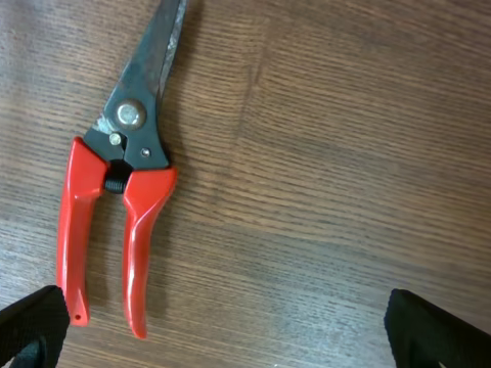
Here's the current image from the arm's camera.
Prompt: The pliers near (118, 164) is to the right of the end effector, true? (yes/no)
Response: No.

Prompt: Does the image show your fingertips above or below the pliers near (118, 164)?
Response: In the image, the fingertips are below the pliers near (118, 164).

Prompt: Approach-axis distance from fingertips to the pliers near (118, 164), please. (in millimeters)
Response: Something like 75 mm.

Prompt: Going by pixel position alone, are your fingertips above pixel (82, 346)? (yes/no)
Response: Yes.

